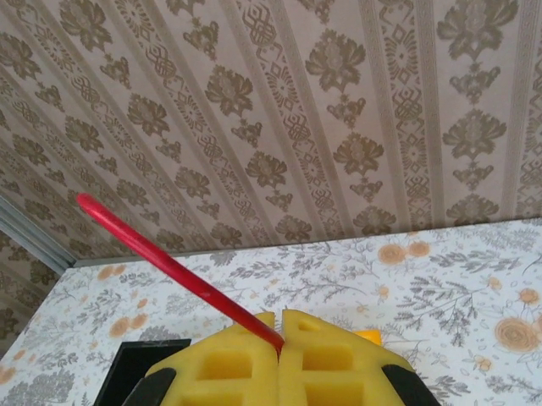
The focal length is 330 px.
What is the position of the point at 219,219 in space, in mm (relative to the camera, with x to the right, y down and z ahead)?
(-101, 32, 624)

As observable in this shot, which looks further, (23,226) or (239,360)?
(23,226)

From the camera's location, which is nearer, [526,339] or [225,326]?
[526,339]

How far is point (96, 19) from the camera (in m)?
0.400

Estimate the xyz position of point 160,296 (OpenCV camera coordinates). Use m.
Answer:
(-0.215, 0.178, 0.627)

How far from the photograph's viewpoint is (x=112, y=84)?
1.516 feet

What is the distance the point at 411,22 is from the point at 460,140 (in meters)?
0.163

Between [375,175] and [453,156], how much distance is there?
103 millimetres

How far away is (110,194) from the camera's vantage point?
25.34 inches

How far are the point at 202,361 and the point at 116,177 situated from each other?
60.5cm

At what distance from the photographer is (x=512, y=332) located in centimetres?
37.8

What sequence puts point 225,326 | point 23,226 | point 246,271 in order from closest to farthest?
point 225,326, point 246,271, point 23,226

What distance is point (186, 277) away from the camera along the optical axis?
5.8 cm

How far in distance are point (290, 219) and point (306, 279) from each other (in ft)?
0.355

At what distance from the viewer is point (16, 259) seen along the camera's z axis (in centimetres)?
76.5

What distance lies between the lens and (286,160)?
494 mm

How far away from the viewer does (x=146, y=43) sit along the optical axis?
1.346ft

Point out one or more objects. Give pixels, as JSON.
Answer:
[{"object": "thin red wire", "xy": [169, 261]}]
